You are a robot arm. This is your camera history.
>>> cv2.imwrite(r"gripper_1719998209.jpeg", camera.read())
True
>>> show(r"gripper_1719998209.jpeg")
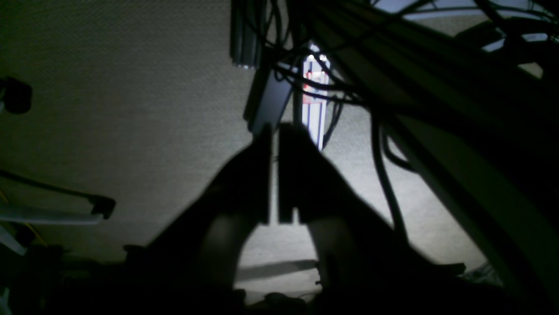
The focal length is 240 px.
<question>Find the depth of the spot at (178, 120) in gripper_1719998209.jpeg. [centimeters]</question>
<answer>66.0 cm</answer>
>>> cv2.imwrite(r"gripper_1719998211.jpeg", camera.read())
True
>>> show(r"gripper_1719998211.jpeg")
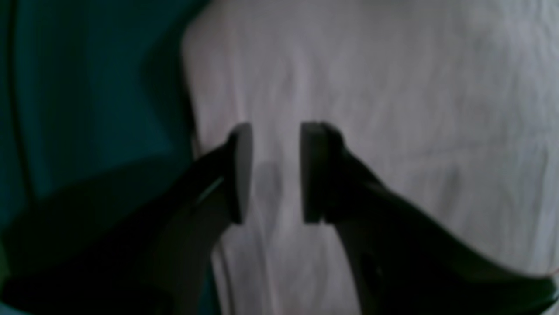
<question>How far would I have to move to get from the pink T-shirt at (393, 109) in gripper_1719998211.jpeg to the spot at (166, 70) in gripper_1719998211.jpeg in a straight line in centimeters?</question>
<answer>13.9 cm</answer>
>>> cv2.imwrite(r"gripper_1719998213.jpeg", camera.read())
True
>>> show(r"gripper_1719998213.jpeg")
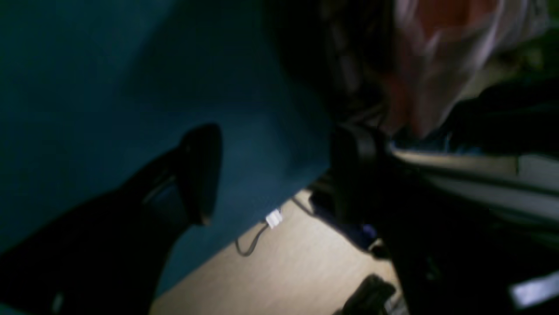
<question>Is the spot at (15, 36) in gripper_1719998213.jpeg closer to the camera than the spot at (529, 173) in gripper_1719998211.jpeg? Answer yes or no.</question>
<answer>yes</answer>
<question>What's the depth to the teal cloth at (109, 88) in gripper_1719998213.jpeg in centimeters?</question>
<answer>10.1 cm</answer>
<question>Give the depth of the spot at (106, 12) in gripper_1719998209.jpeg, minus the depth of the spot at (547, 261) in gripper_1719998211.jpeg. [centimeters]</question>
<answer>27.8 cm</answer>
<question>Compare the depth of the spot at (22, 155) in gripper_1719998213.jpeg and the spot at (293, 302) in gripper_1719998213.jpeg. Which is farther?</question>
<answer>the spot at (293, 302) in gripper_1719998213.jpeg</answer>
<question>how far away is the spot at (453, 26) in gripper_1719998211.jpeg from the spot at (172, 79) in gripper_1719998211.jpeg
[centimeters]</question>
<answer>18.2 cm</answer>
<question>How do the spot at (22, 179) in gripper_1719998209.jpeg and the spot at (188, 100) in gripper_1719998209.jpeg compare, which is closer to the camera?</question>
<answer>the spot at (188, 100) in gripper_1719998209.jpeg</answer>
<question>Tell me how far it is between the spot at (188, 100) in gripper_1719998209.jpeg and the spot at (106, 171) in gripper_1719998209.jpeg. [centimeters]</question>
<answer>39.6 cm</answer>
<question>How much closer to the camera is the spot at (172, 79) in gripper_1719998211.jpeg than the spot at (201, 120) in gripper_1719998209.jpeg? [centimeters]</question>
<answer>54.0 cm</answer>
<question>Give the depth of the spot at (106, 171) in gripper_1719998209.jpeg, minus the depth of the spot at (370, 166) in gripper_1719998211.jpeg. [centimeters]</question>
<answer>60.0 cm</answer>
